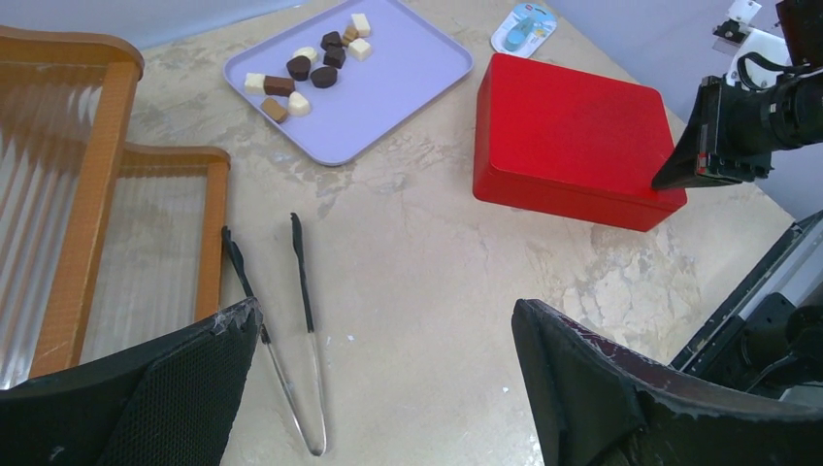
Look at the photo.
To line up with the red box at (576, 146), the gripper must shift right.
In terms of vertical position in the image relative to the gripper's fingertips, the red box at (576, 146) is further up.
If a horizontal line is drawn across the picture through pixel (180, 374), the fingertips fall above it.
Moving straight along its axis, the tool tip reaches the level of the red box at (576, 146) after 33.6cm.
